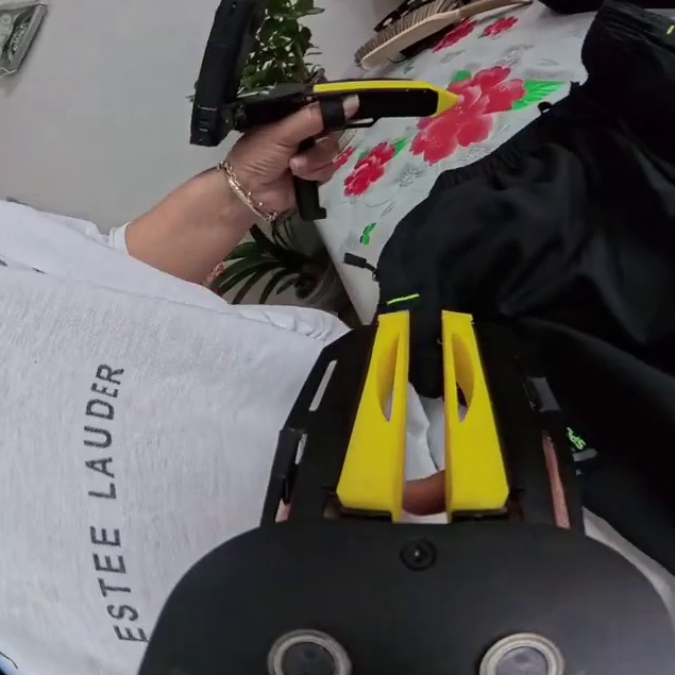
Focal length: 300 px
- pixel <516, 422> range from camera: 66 millimetres
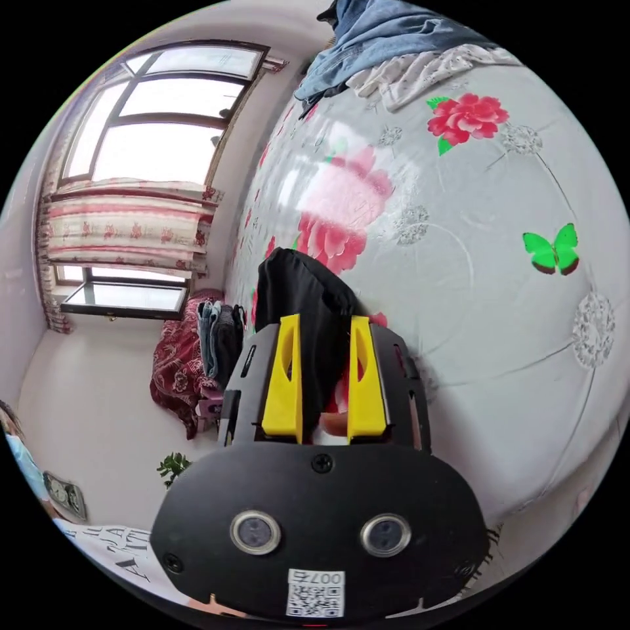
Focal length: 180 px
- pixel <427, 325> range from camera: 107 millimetres
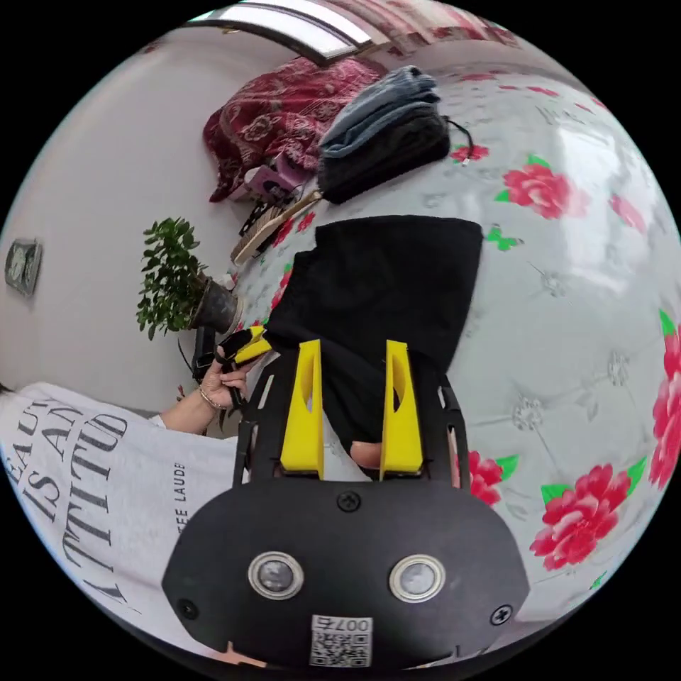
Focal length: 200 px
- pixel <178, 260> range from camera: 477 millimetres
